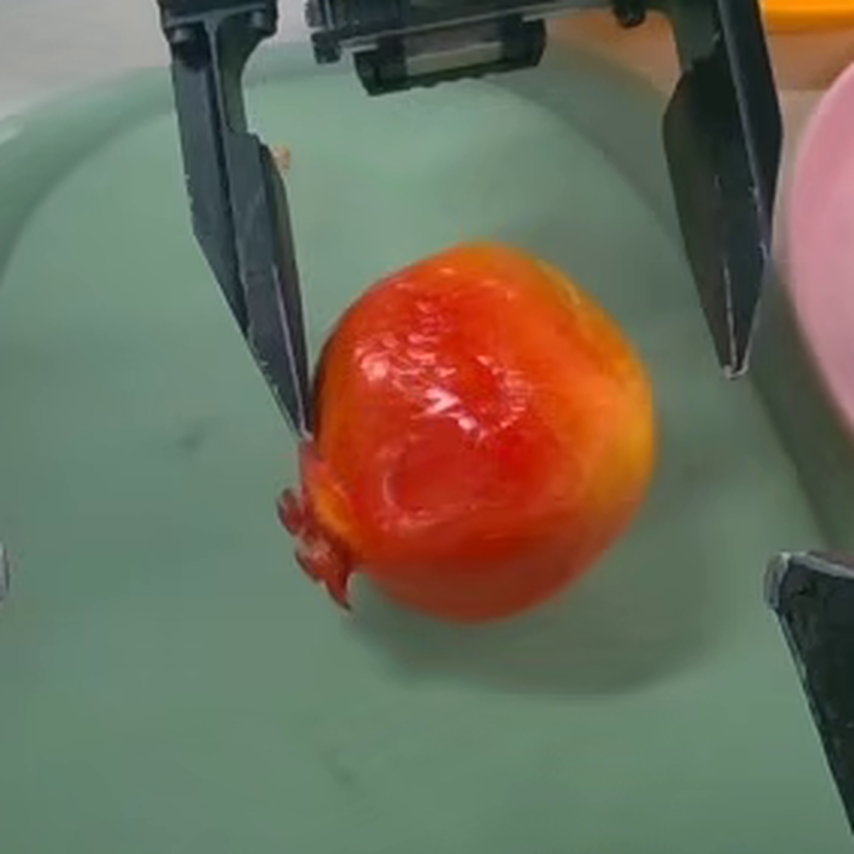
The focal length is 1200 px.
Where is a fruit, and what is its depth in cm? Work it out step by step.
Position in the image: (478, 460)
Endpoints: (432, 610), (530, 258)
Span in the image = √((530 - 432)² + (610 - 258)²) = 365 px
Actual span ≈ 6.5 cm
Distance = focal length × actual span / span in the image = 1200 × 6.5 / 365 = 21.4 cm
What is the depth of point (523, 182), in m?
0.291
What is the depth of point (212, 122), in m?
0.200
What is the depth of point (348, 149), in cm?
29.9
